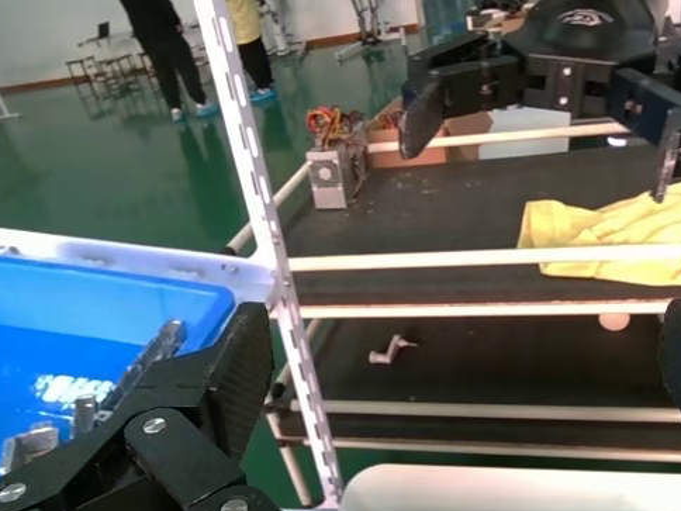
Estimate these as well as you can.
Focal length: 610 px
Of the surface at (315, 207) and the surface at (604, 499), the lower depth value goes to the surface at (604, 499).
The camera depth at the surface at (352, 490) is 2.6 ft.
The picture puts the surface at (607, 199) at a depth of 4.3 ft.
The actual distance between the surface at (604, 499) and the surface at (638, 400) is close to 2.2 ft.
